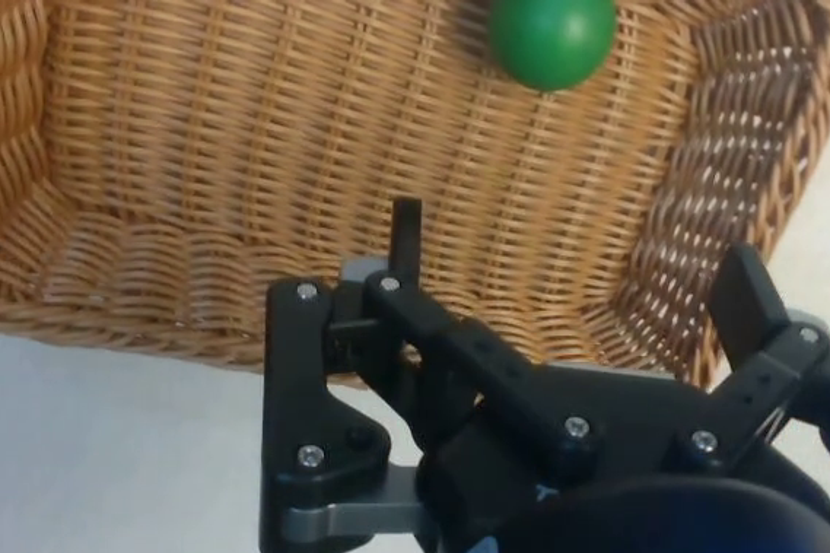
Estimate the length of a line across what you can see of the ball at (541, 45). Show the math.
True span: about 4.2 cm
Opposite edges: (490, 45), (611, 45)
Span in the image = 611 - 490 = 121 px
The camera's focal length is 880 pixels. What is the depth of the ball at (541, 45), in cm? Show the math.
Depth = focal length * true span / span in the image = 880 * 4.2 / 121 = 30.5 cm
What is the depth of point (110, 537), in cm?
43.8
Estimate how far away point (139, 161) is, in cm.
33.5
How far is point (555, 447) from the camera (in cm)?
13.6
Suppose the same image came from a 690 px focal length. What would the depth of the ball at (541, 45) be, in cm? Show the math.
Depth = focal length * true span / span in the image = 690 * 4.2 / 121 = 24.0 cm
